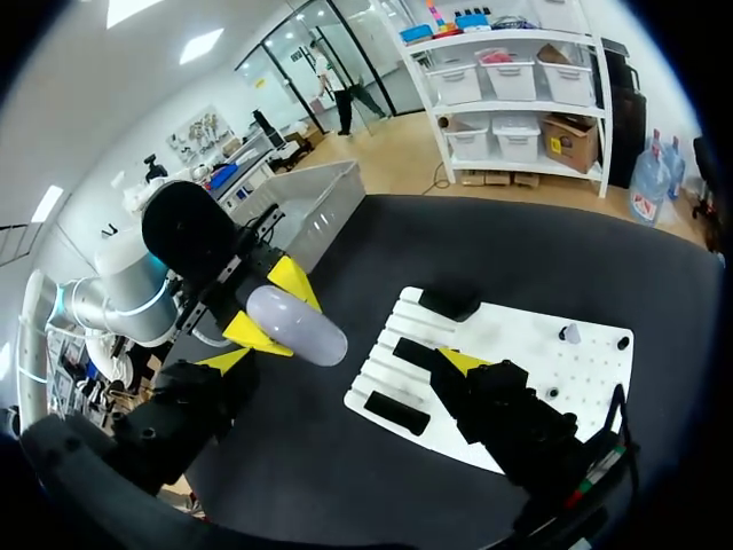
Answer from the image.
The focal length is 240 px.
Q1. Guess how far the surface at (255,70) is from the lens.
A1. 303.4 cm.

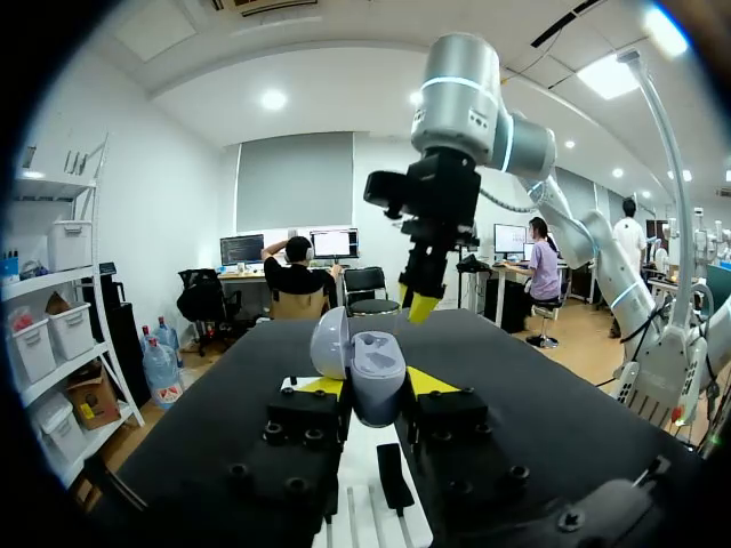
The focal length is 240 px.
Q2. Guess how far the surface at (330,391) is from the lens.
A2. 8.8 cm.

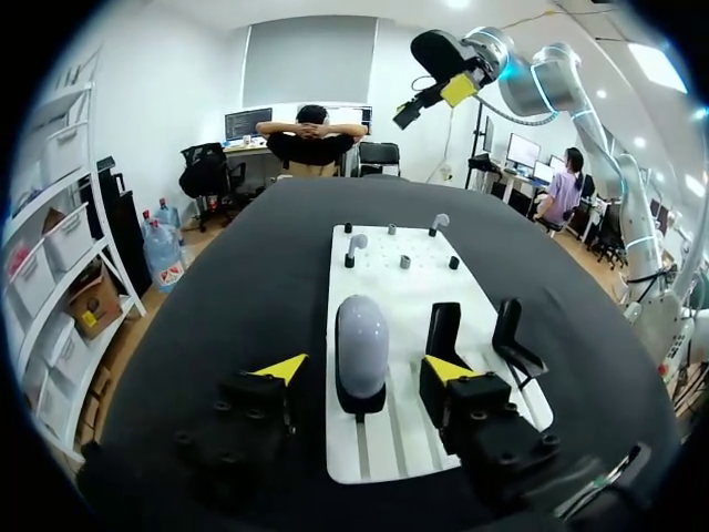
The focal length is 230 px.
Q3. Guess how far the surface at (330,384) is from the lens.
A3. 13.5 cm.

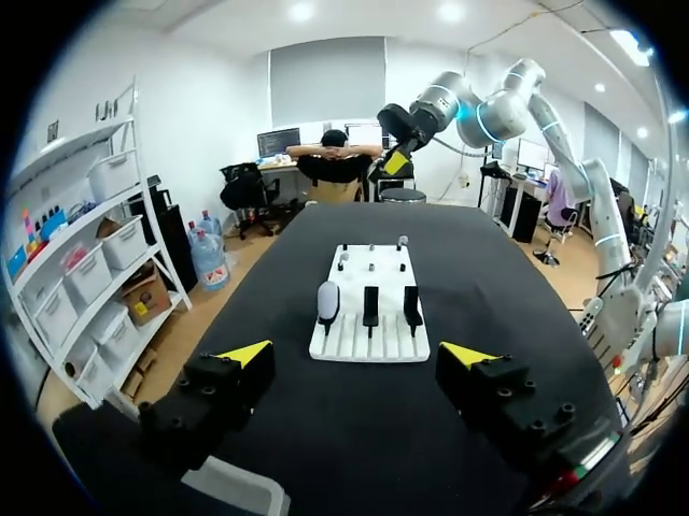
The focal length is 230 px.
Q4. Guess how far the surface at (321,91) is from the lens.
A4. 225.5 cm.

